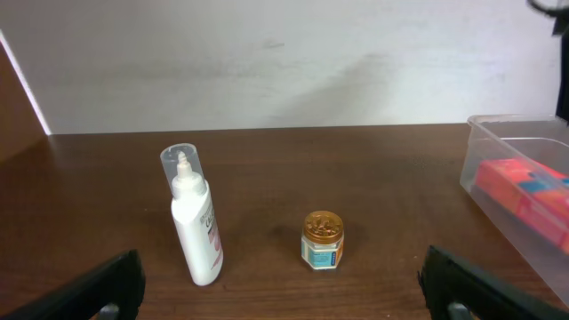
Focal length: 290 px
**Question:** Were the bottle seen at (192, 207) exchanged with an item placed at the very middle of the picture, in which direction, right or left, would the bottle seen at (192, 207) be carried?
**Answer:** right

**Question:** Which sits closer to the frame's left border: the bottle seen at (192, 207) or the jar seen at (323, 230)?
**Answer:** the bottle

**Question:** Pulling the container seen at (514, 180) to centre it in the picture: is the leading edge its left or right side?
**Answer:** left

